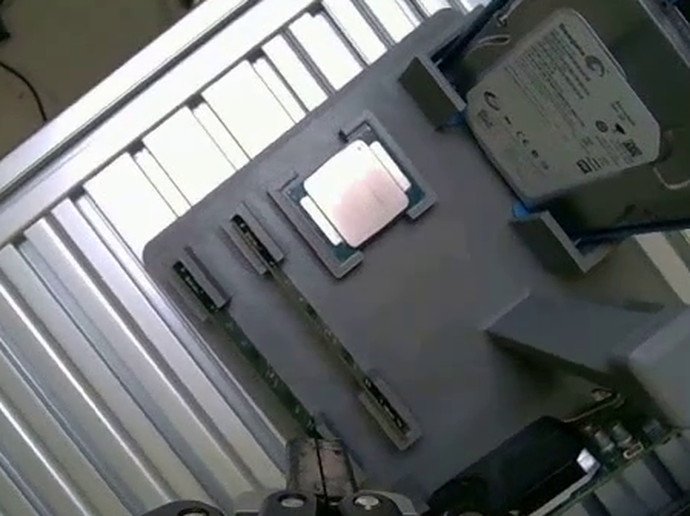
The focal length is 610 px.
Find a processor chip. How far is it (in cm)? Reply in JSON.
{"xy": [357, 194], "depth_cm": 29.7}
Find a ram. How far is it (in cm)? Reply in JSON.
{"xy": [289, 343], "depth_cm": 31.3}
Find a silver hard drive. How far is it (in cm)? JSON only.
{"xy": [567, 103], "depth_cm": 22.0}
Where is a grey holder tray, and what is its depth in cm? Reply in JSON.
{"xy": [452, 317], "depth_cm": 31.1}
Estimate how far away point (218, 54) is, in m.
0.319
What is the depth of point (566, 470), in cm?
24.0
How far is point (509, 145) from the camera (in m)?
0.276
